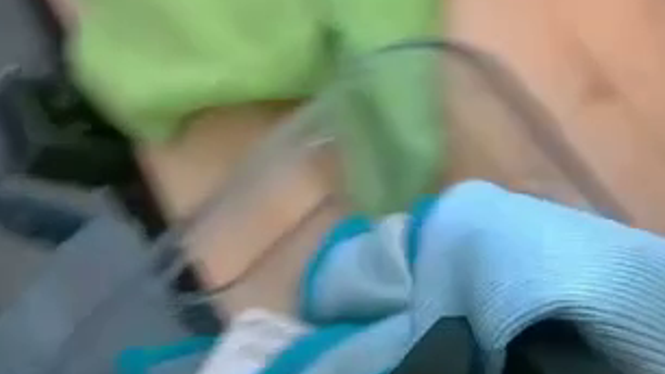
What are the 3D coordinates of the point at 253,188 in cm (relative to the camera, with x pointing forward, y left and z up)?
(32.8, 3.4, -0.1)

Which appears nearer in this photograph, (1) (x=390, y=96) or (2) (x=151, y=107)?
(1) (x=390, y=96)

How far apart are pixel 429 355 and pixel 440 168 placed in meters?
0.190

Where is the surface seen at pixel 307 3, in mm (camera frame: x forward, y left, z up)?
(291, 9, 72)

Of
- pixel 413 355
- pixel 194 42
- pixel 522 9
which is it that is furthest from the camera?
pixel 194 42

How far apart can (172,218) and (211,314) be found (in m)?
0.052

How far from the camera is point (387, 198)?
0.907ft

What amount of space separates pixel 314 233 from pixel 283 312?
3.6 cm

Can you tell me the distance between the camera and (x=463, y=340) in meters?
0.092

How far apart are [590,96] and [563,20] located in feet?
0.103

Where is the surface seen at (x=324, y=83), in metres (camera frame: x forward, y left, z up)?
(0.296, 0.002, 0.042)

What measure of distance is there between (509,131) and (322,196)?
8.6 centimetres

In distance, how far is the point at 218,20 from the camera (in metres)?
0.309

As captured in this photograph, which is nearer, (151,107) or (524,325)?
(524,325)

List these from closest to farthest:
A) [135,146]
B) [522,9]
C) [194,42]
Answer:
[522,9], [194,42], [135,146]

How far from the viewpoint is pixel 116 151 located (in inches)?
14.05

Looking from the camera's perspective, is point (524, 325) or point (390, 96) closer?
point (524, 325)

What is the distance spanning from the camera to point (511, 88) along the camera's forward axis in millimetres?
265

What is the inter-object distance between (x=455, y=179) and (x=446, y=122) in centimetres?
2.3

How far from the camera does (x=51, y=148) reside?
1.095 feet

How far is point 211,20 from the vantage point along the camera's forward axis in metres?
0.311

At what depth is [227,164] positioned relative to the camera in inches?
13.33

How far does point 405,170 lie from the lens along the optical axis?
0.880 feet
